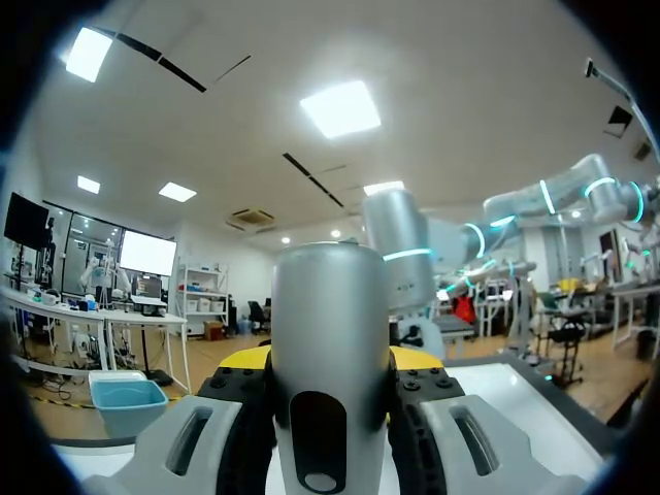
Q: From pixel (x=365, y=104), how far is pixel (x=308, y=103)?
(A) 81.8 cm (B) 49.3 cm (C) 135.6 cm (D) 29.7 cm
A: (B)
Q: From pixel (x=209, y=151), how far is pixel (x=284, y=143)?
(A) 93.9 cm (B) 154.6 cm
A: (A)
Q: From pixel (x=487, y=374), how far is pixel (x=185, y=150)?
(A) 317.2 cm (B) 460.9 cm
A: (A)
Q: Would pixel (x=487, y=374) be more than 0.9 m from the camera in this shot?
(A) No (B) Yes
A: (A)
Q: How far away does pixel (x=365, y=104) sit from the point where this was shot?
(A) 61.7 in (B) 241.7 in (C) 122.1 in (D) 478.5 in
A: (A)
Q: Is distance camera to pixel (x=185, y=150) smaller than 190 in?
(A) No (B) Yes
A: (B)
